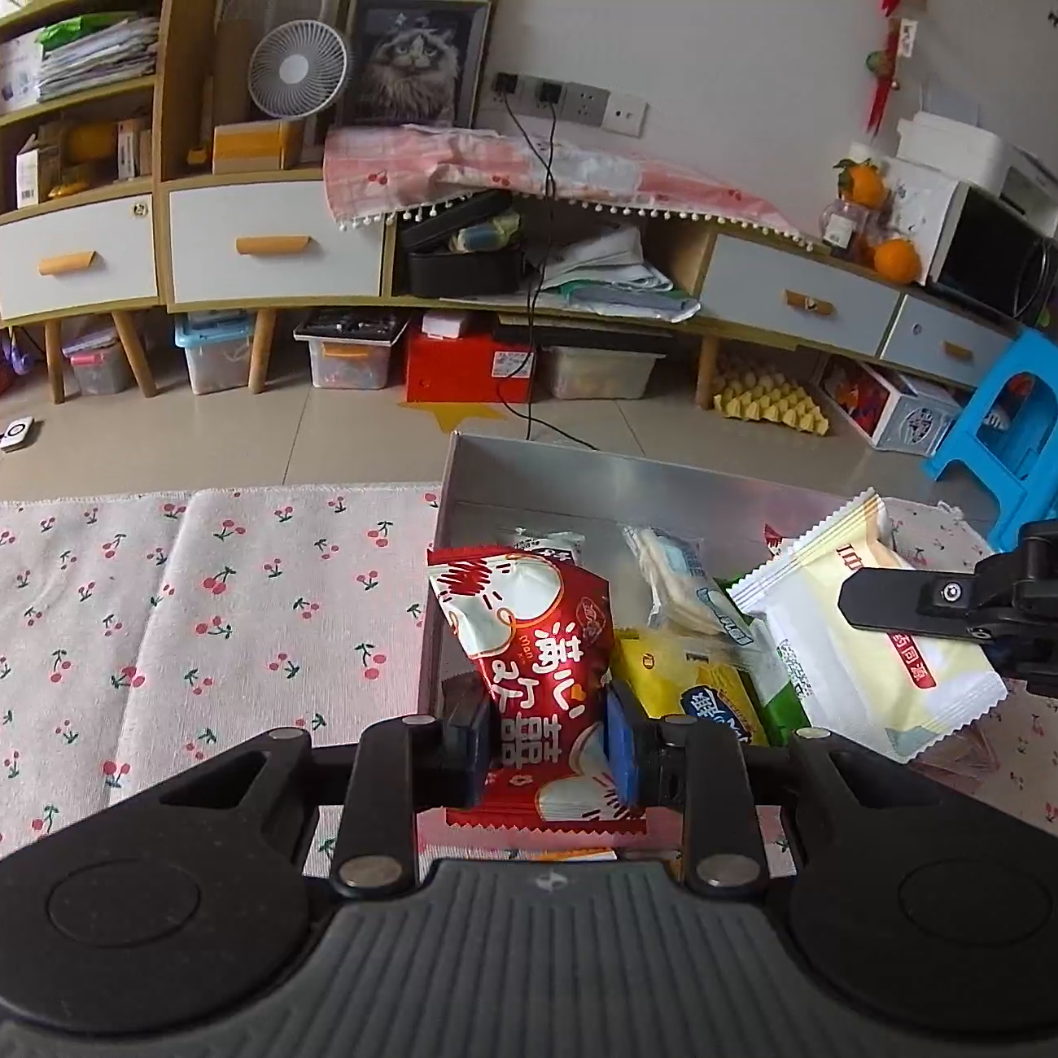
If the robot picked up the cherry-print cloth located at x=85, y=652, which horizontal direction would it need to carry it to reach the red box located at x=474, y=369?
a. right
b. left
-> a
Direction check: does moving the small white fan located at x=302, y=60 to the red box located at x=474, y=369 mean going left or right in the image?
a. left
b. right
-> b
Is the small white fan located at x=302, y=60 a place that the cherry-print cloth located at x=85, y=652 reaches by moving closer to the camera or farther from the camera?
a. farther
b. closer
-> a
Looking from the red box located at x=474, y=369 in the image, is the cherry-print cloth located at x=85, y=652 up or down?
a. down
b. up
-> a
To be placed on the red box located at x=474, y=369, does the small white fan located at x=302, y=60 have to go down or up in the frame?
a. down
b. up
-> a
